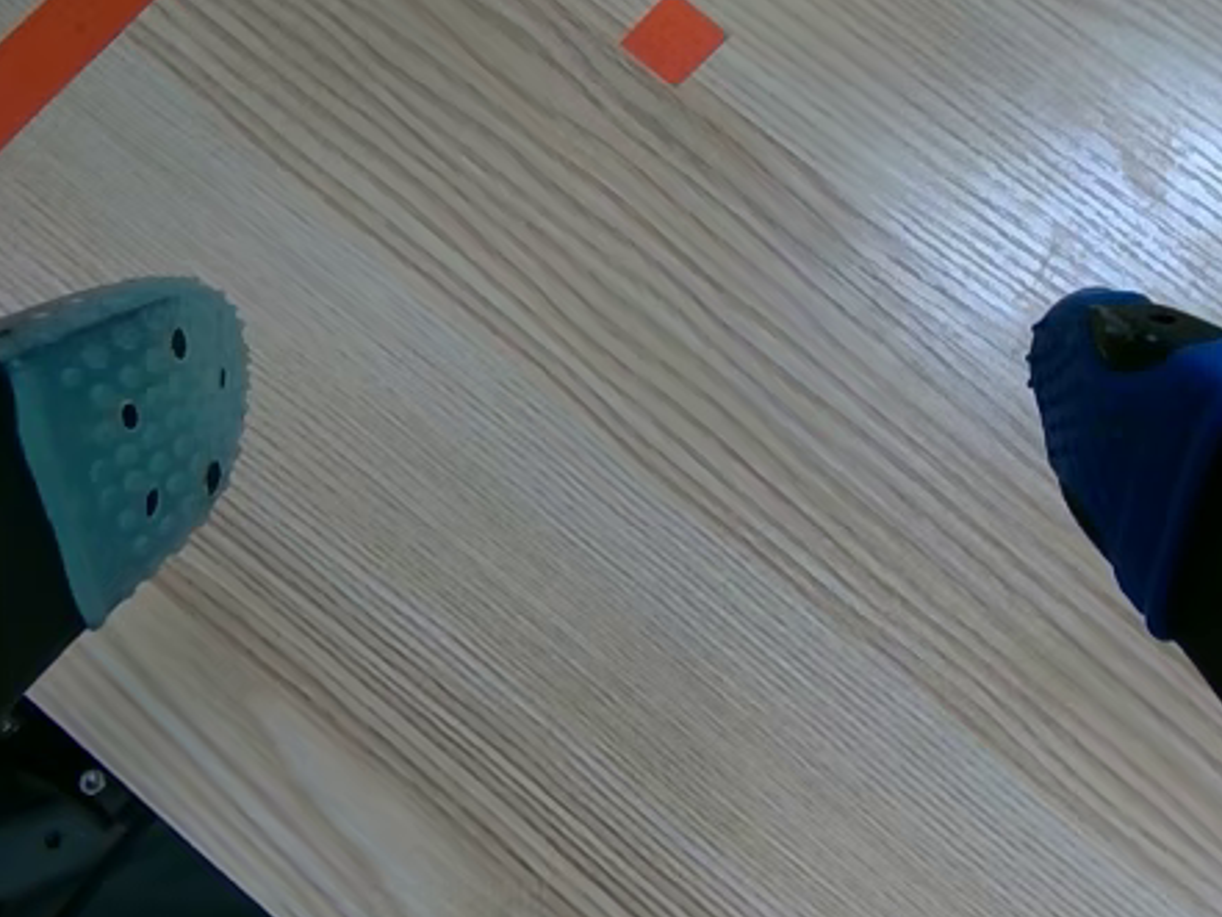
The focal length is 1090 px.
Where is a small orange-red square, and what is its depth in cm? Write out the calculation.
Position in the image: (677, 40)
Endpoints: (648, 64), (701, 11)
Apparent size = sqrt((701 - 648)^2 + (64 - 11)^2) = 75 px
Physical size: about 1.9 cm
Distance from the camera = focal length * physical size / apparent size = 1090 * 1.9 / 75 = 27.6 cm
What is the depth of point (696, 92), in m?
0.270
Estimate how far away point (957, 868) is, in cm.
23.7
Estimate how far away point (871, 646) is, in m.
0.245
